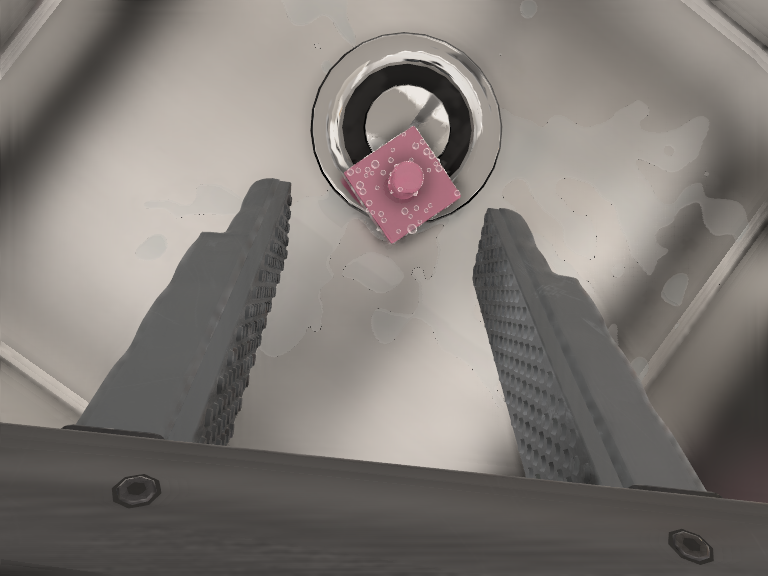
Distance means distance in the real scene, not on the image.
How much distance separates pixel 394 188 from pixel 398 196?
0.012 m

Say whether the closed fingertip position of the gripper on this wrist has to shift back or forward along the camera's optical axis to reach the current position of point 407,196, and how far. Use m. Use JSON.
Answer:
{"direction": "forward", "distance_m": 0.100}

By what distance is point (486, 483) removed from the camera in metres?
0.079

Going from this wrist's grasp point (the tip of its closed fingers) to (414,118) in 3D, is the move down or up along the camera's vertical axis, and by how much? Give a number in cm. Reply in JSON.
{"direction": "up", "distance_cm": 6.3}

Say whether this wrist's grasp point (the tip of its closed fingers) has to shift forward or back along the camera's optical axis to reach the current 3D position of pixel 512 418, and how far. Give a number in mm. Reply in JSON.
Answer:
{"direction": "back", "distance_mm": 61}

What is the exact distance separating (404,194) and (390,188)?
13 millimetres

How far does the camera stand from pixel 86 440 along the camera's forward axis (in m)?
0.076

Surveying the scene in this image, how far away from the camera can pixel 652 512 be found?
78 millimetres

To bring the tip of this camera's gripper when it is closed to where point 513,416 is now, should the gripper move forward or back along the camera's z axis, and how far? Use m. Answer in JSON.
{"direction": "back", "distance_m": 0.062}

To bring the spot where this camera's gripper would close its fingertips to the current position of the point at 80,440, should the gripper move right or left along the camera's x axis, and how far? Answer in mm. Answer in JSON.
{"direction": "left", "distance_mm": 34}

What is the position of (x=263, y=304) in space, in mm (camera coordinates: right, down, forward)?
(-27, 4, 158)

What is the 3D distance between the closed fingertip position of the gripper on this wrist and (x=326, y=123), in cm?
13.6

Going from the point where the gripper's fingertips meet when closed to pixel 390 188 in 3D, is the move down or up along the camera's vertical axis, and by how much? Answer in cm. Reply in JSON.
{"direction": "up", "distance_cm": 2.8}

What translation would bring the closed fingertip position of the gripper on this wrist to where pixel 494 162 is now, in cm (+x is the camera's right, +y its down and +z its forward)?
(5.3, -4.3, 12.4)

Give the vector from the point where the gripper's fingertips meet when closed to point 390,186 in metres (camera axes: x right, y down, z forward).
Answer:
(0.003, -0.028, 0.100)

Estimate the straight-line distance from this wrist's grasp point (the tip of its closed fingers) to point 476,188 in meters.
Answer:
0.135

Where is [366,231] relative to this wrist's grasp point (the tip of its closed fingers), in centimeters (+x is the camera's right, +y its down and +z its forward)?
(-0.9, -1.0, 12.2)

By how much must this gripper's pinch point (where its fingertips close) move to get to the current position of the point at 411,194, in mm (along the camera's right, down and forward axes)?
(12, -24, 95)

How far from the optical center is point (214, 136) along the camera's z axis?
324 mm
